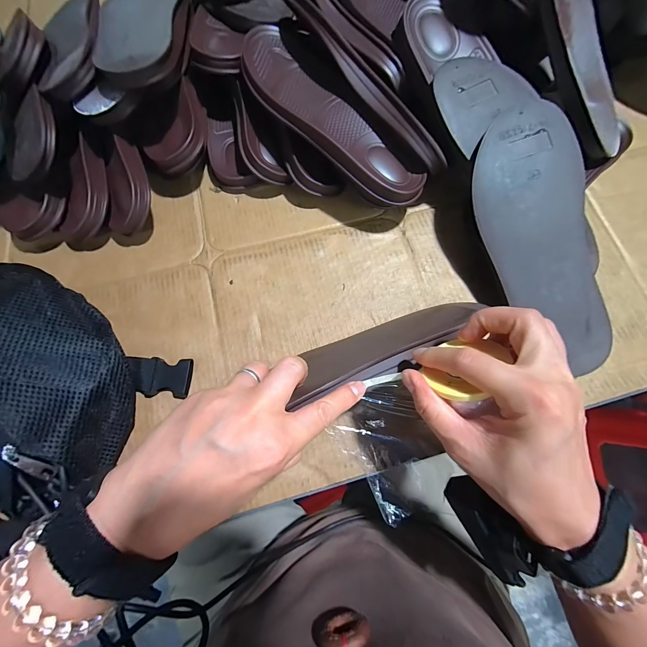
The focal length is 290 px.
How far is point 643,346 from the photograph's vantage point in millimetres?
316

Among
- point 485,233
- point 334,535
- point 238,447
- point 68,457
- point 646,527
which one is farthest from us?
point 646,527

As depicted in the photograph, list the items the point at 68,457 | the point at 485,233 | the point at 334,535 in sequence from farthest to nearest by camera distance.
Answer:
the point at 334,535 > the point at 485,233 > the point at 68,457

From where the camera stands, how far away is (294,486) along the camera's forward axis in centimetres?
27.7

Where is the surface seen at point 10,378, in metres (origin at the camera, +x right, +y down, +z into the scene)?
(-0.259, 0.045, 0.243)

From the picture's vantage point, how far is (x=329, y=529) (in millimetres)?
346

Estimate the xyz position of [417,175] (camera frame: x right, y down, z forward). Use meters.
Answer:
(0.104, -0.164, 0.324)

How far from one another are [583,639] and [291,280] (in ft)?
1.263

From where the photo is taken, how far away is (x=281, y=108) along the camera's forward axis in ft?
1.022

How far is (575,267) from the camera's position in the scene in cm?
28.8

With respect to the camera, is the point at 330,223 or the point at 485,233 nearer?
the point at 485,233

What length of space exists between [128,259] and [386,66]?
1.269ft

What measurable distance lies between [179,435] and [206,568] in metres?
0.324

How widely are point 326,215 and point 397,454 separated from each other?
0.286m

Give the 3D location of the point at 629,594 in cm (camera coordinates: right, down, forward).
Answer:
(17.0, 15.1, 16.3)

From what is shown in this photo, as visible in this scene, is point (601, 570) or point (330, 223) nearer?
point (601, 570)

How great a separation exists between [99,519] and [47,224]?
13.96 inches

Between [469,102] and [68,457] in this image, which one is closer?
[68,457]

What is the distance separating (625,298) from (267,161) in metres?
0.443

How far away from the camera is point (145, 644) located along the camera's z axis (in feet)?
1.387

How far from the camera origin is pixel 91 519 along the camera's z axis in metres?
0.143

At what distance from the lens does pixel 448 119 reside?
12.02 inches

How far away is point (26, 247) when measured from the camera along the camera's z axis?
365 millimetres
